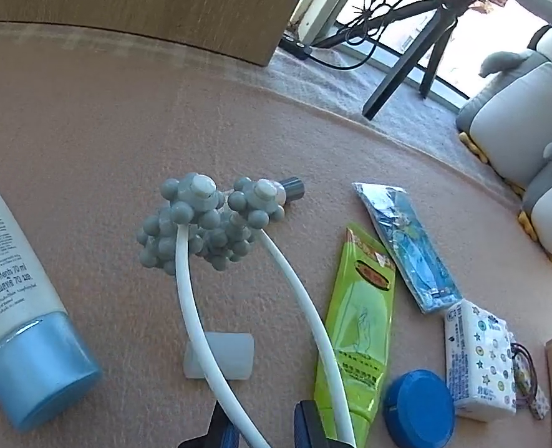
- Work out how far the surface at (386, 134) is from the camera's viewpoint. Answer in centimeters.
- Its depth is about 37.7 cm.
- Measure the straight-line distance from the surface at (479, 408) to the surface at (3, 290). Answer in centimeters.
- The distance is about 26.2 cm.
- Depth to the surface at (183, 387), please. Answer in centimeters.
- The surface at (183, 387) sits about 15.4 cm away.
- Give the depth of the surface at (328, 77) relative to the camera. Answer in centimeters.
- 40.2 cm, roughly.
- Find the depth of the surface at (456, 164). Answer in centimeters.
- Maybe 43.0 cm.
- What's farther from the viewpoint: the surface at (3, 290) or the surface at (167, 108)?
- The surface at (167, 108) is deeper.
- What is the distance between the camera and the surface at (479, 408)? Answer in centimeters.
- Estimated at 19.6 cm.
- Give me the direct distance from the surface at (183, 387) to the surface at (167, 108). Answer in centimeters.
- About 19.3 cm apart.
